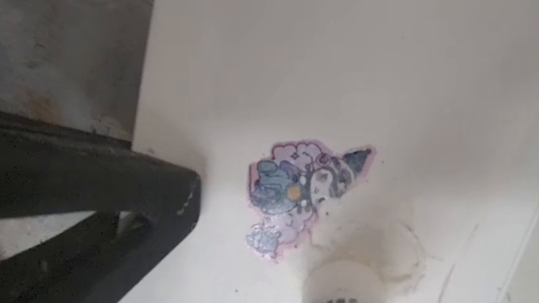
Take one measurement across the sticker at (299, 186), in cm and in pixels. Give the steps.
Physical span ≈ 2.1 cm
Edges: (268, 156), (325, 211)
Span in pixels = √((325 − 268)² + (211 − 156)²) = 79 px
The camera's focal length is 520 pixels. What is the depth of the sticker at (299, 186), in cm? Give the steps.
Distance from the camera = focal length × physical span ÷ span in pixels = 520 × 2.1 ÷ 79 = 13.8 cm
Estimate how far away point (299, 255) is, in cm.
14.6
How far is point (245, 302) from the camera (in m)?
0.149
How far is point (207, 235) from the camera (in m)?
0.144
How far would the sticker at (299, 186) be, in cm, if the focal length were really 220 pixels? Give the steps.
Distance from the camera = focal length × physical span ÷ span in pixels = 220 × 2.1 ÷ 79 = 5.8 cm
